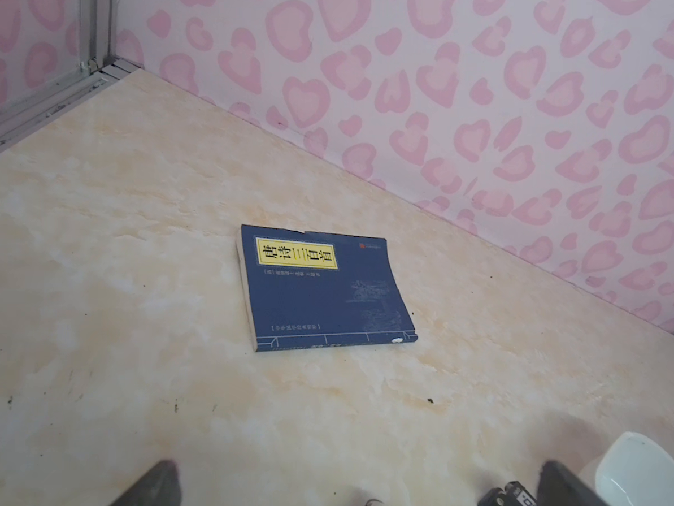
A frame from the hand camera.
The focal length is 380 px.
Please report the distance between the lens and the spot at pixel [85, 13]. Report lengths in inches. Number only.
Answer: 20.9
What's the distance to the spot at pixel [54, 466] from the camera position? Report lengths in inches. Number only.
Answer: 9.0
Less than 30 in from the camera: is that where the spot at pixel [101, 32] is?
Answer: yes
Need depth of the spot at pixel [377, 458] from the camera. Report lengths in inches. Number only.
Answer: 12.3
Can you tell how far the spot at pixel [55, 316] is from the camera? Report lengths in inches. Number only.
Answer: 11.3
